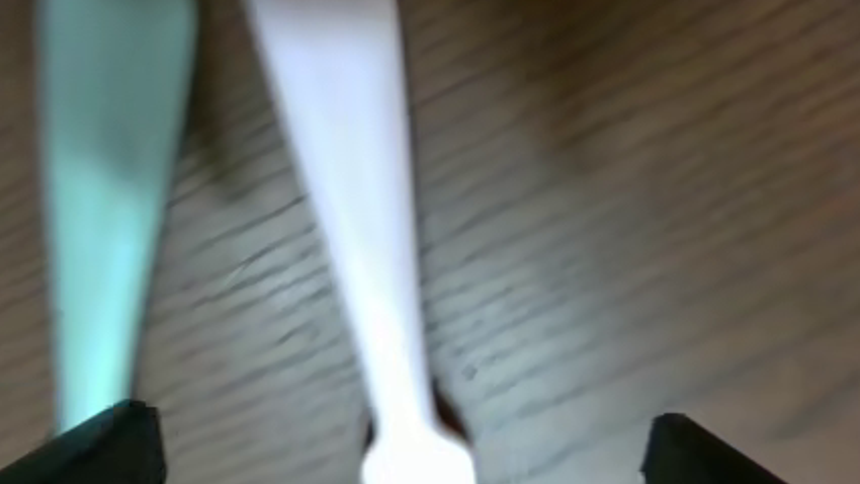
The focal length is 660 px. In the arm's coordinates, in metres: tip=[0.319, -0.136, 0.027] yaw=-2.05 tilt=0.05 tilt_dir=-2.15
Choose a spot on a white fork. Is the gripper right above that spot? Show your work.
White fork: pixel (345, 160)
Going straight down, the gripper lands at: (388, 312)
Error right in the picture ≈ -0.009 m
Error up in the picture ≈ 0.032 m
Picture right, in the arm's axes = (cos(yaw), sin(yaw)) = (cos(-2.05), sin(-2.05)) = (-0.461, -0.887)
Picture up, in the arm's axes = (-sin(yaw), cos(yaw)) = (0.887, -0.461)
Move = error right × picture right + error up × picture up = -0.009 × (-0.461, -0.887) + 0.032 × (0.887, -0.461) = (0.033, -0.007) m
New position = tip + move = (0.319, -0.136) + (0.033, -0.007) = (0.352, -0.143) m
Length of the move = √(0.033² + (-0.007)²) = 0.034 m
Lined up (within 0.02 m)? 0.034 ≥ 0.02, so no
